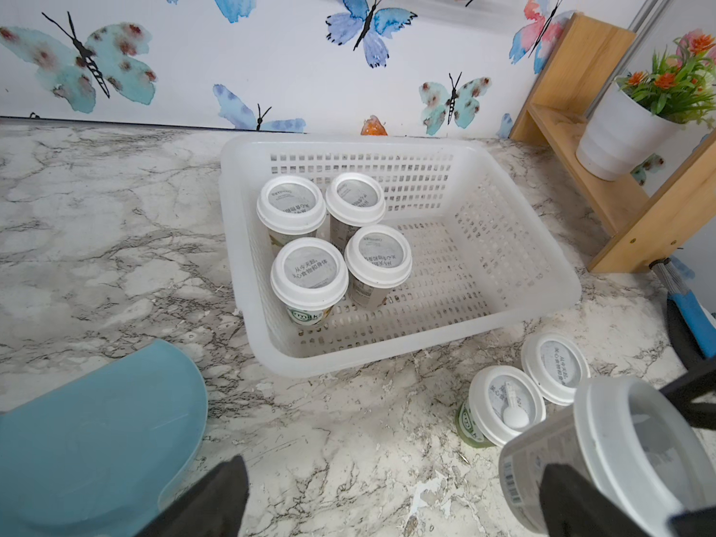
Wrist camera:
- Which side edge, left or right, could the white basket at pixel (492, 275) reach only after the longer sideways trip?
- Left.
- If the robot kept only the left half of the image, would the part of the white basket at pixel (492, 275) still be visible?
- No.
